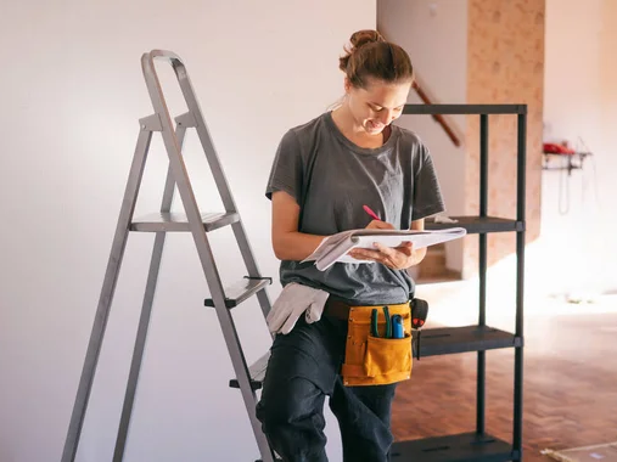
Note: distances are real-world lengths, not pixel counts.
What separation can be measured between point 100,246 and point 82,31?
2.39 ft

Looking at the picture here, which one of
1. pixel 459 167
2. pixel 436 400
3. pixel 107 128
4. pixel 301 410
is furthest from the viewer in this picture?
pixel 459 167

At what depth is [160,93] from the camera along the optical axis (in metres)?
2.32

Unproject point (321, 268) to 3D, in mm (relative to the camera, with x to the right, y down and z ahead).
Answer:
(31, 87, 1971)

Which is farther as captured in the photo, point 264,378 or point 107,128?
point 107,128

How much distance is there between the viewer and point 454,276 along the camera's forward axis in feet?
26.3

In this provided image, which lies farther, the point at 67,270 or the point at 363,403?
the point at 67,270

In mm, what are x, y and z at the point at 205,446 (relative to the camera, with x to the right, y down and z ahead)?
(-386, 806, 3145)

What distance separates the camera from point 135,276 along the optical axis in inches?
117

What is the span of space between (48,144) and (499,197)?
5.68 metres

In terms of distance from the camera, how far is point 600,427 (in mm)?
4150

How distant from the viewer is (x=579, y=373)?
16.9 feet

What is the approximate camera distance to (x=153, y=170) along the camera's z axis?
9.69ft

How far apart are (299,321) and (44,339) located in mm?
1158

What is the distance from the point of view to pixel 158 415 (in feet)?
10.1

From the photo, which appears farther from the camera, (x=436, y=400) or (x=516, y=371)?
(x=436, y=400)

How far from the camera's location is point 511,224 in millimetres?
3260

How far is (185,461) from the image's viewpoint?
3.13 metres

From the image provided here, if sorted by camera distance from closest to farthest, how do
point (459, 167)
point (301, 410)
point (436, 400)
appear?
point (301, 410) < point (436, 400) < point (459, 167)

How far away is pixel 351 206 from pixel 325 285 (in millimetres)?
216

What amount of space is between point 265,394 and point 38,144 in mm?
1300

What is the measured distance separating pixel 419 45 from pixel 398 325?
20.8ft

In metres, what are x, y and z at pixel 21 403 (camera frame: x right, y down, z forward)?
(-1.00, 0.60, 2.91)
